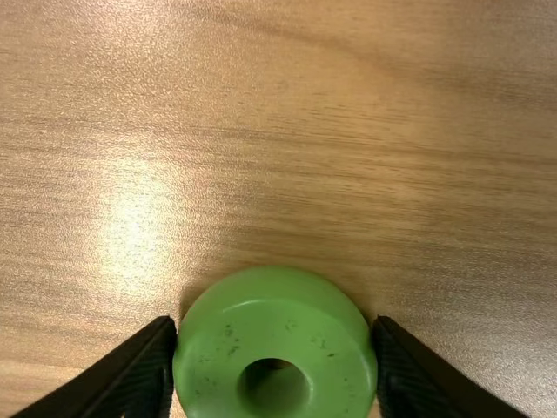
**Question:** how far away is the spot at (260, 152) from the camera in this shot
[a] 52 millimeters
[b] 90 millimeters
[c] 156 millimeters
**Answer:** b

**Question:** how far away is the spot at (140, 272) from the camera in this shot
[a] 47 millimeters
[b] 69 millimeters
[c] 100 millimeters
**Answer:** c

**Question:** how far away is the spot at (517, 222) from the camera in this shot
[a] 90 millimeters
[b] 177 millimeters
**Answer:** a

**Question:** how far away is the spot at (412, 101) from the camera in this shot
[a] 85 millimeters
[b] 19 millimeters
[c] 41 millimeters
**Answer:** a

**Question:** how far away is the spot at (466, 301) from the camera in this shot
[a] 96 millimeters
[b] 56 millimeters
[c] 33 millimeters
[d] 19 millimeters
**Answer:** a

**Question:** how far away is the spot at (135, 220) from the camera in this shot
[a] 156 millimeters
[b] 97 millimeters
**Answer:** b

